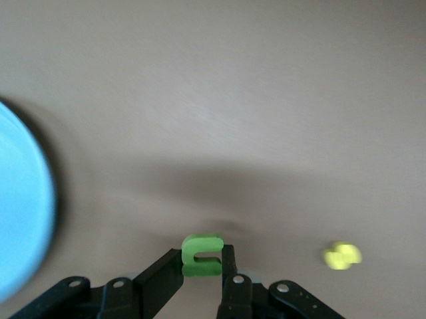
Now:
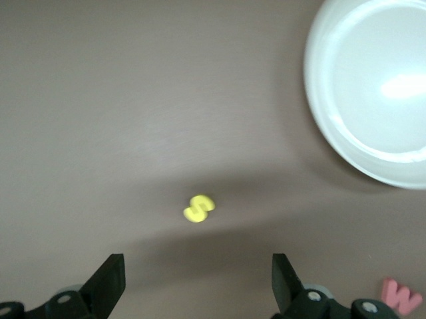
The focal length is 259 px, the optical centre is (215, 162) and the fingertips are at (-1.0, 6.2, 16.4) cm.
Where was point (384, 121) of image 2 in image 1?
out of view
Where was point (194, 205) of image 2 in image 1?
[339, 251]
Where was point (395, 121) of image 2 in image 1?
out of view
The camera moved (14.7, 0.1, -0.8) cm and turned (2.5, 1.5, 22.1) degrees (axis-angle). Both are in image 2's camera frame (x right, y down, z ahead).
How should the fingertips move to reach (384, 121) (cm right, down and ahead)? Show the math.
In image 1: out of view, so can't triangulate
Estimated depth ≈ 23.8 cm
Right of the camera ≈ 15.8 cm
Down from the camera ≈ -3.8 cm
From the fingertips = (right, down, depth) - fingertips = (15.8, -3.8, 23.8) - (-1.0, 6.2, 16.4) = (16.8, -10.0, 7.4) cm
Between the fingers? no
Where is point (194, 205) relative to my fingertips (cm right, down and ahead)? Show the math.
In image 1: (339, 251)
Lens distortion: small
With the camera's turn undone = (339, 251) rotated by (-2.5, -1.5, -22.1) degrees = (359, 210)
Disparity in x = 359 - 194 = 165 px
Pixels from centre = 359 - 215 = 144 px
Depth = (focal length × move right - pixels from centre × move ahead) / disparity = (259 × 14.7 - 144 × (-0.8)) / 165 = (3807.3 - (-115.2)) / 165 = 3922.5 / 165 = 23.8 cm
Right of the camera = (x - centre x) × depth / focal length = (194 - 215) × 23.8 / 259 = -1.9 cm
Down from the camera = (y - centre y) × depth / focal length = (205 - 162) × 23.8 / 259 = 4.0 cm
From the fingertips = (right, down, depth) - fingertips = (-1.9, 4.0, 23.8) - (-1.0, 6.2, 16.4) = (-0.9, -2.2, 7.4) cm
Between the fingers? no
